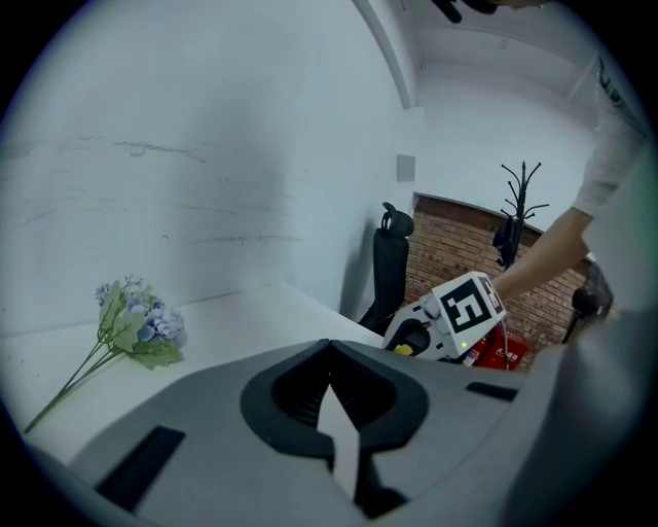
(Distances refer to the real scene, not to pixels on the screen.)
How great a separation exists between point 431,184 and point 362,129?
0.874 meters

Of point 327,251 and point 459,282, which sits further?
point 327,251

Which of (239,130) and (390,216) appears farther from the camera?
(390,216)

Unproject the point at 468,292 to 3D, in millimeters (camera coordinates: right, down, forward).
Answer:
(167, 35, 149)

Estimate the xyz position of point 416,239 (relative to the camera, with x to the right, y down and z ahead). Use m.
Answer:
(0.841, -0.233, 1.374)

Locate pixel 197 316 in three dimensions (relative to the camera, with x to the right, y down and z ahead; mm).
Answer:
(-262, 106, 246)

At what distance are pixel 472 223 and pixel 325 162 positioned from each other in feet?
4.701

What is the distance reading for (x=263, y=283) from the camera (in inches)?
17.05

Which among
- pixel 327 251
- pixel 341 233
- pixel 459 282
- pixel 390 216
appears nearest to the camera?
pixel 459 282

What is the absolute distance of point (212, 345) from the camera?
8.04 inches

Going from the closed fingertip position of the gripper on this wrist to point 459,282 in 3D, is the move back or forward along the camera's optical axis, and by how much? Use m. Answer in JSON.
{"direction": "forward", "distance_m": 0.051}

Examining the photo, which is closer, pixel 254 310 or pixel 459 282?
pixel 459 282

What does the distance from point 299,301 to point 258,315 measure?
126 millimetres

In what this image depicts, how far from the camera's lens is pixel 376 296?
2.517ft

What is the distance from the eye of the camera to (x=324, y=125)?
40.9 cm

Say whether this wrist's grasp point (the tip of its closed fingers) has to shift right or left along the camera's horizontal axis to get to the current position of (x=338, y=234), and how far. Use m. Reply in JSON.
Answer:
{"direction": "right", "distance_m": 0.034}

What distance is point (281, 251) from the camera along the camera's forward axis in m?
0.452

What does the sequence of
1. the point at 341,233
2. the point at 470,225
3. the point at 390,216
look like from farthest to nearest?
1. the point at 470,225
2. the point at 390,216
3. the point at 341,233

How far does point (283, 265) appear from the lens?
18.76 inches

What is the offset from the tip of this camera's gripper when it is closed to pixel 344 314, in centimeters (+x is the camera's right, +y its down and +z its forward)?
(10.4, 32.0, 98.9)

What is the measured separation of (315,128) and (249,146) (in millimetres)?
237

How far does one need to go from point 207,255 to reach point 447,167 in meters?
1.640

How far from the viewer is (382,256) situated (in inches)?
29.73

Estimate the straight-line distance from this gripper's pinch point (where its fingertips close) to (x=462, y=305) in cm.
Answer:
15.8

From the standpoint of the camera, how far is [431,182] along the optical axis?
1088mm

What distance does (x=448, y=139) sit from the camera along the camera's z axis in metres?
0.934

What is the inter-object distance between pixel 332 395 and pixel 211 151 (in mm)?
466
